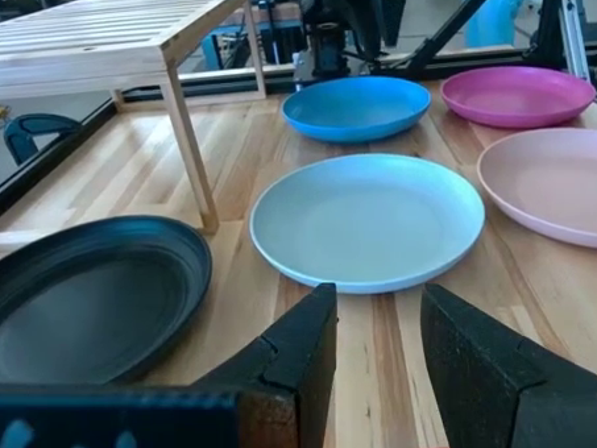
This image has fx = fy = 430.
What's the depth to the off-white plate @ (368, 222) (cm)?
38.4cm.
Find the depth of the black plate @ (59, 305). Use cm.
34.9cm.
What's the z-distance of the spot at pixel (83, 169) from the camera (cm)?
58.1cm.
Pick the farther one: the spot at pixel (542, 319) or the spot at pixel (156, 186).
The spot at pixel (156, 186).
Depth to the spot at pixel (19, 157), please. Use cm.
65.1cm.
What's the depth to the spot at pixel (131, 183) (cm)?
52.5cm.
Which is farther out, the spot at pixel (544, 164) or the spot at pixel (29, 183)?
The spot at pixel (29, 183).
